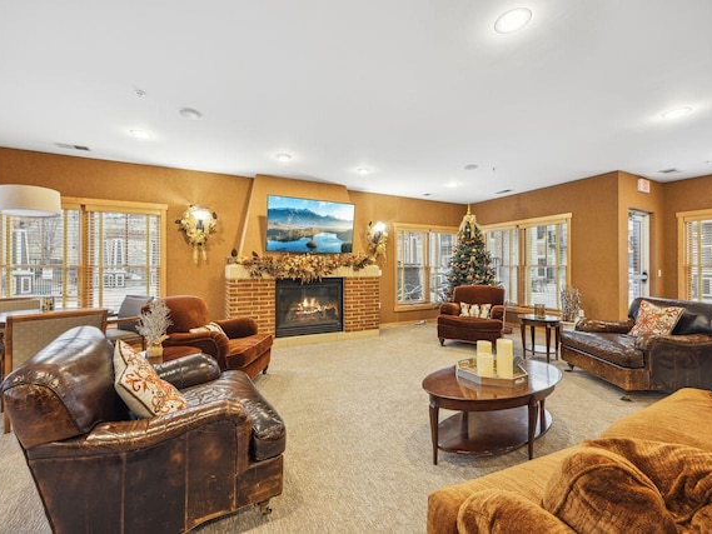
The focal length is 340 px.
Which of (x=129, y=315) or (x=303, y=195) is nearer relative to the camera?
(x=129, y=315)

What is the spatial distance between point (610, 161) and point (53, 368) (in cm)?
625

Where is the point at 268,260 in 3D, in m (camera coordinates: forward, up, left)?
(5.17, 0.10, 1.36)

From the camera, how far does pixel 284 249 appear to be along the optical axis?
5500 mm

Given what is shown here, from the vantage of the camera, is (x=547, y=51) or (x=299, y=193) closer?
(x=547, y=51)

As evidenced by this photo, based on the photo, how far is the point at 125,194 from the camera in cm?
475

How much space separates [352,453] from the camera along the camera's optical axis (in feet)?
7.47

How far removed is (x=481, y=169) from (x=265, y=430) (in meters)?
4.84

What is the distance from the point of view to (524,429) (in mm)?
2458

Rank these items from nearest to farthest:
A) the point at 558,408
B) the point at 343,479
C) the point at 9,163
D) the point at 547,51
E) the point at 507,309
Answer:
1. the point at 343,479
2. the point at 547,51
3. the point at 558,408
4. the point at 9,163
5. the point at 507,309

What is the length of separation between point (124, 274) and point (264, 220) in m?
2.15

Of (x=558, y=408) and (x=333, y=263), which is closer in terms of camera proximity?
(x=558, y=408)

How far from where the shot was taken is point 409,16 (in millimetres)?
2044

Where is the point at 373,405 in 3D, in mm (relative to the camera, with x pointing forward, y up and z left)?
(3018, -1240, -155)

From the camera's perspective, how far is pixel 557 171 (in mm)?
5340

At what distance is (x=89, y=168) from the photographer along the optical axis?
4549 millimetres

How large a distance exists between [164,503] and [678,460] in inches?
70.0

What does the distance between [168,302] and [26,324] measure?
1.16m

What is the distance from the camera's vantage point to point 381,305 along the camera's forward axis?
266 inches

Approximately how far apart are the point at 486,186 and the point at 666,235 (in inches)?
122

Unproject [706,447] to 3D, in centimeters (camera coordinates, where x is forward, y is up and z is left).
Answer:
(147, -76, -148)

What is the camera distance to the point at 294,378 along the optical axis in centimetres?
374

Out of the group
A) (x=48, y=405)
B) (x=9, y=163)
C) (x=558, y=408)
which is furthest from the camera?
(x=9, y=163)
